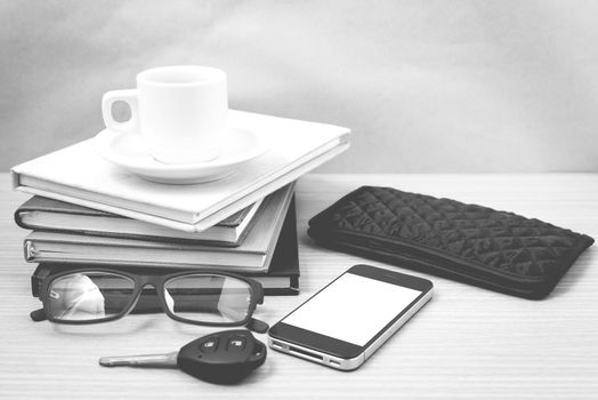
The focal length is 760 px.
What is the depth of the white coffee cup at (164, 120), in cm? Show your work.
Endpoints: (101, 113), (228, 113)
Actual size: about 12.6 cm
Apparent size = 228 - 101 = 127 px
Distance from the camera = focal length * actual size / apparent size = 760 * 12.6 / 127 = 75.4 cm
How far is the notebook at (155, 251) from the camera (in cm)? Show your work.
Endpoints: (23, 257), (289, 209)
Actual size: about 26.2 cm
Apparent size = sqrt((289 - 23)^2 + (257 - 209)^2) = 270 px
Distance from the camera = focal length * actual size / apparent size = 760 * 26.2 / 270 = 73.7 cm
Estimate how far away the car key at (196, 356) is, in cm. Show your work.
Endpoints: (101, 366), (254, 335)
Actual size: about 12.4 cm
Apparent size = sqrt((254 - 101)^2 + (366 - 335)^2) = 156 px
Distance from the camera = focal length * actual size / apparent size = 760 * 12.4 / 156 = 60.4 cm
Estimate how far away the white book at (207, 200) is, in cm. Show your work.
Endpoints: (25, 192), (350, 130)
Actual size: about 33.2 cm
Apparent size = sqrt((350 - 25)^2 + (192 - 130)^2) = 331 px
Distance from the camera = focal length * actual size / apparent size = 760 * 33.2 / 331 = 76.2 cm
